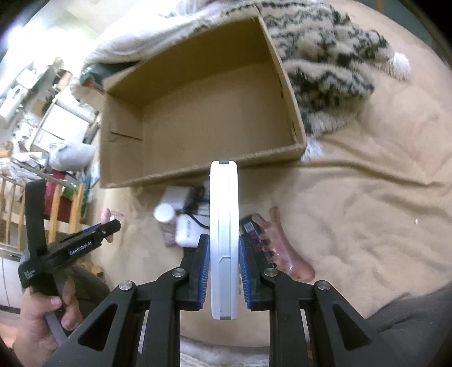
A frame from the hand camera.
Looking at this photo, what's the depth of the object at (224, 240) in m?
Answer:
0.111 m
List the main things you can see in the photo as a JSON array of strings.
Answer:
["open tan box", "long white object", "black gripper fingers", "hand holding a black device", "grey and white fluffy blanket", "beige fabric", "small white containers", "reddish-pink object"]
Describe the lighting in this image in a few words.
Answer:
Bright, soft light
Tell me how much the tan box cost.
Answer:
Can't tell from the photo.
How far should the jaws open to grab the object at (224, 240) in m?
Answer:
0.019 m
